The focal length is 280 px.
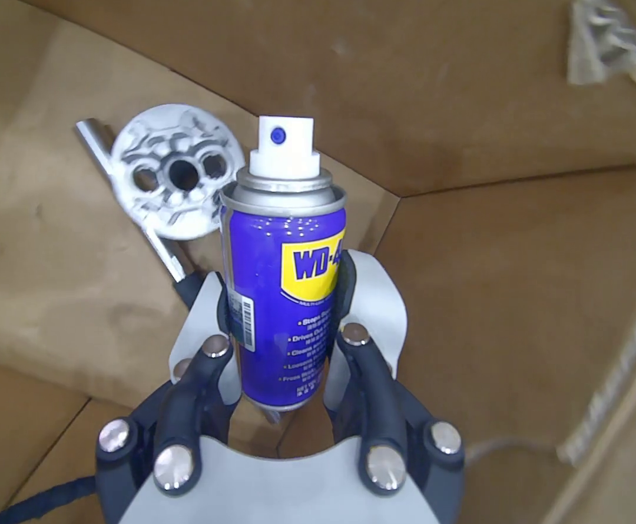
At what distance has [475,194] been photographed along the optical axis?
150 mm

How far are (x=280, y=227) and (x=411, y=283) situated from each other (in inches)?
4.18

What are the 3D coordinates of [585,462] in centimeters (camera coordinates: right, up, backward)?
(6.8, -5.1, -7.1)

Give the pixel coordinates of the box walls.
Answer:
(454,97)

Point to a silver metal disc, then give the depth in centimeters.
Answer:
[174,171], 12.5 centimeters

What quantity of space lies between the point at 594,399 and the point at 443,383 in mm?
51

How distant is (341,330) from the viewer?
85mm

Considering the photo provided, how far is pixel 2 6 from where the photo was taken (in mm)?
123

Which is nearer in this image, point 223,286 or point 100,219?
point 223,286

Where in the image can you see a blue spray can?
[283, 244]

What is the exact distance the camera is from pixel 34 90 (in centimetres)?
13.7

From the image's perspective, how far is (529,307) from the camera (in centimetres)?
10.3

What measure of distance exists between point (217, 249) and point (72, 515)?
15.3 centimetres

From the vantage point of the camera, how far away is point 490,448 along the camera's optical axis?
93 mm

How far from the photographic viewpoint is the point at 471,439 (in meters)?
0.099

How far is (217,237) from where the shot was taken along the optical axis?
0.591 ft

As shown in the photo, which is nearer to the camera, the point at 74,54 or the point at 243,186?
the point at 243,186

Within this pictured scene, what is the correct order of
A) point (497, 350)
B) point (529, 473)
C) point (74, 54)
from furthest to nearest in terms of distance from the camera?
point (74, 54) > point (497, 350) > point (529, 473)

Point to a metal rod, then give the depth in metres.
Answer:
(93, 143), 0.142 metres

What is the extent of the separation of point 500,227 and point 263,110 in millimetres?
139

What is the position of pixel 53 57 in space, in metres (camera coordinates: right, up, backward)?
(-0.150, 0.117, -0.136)
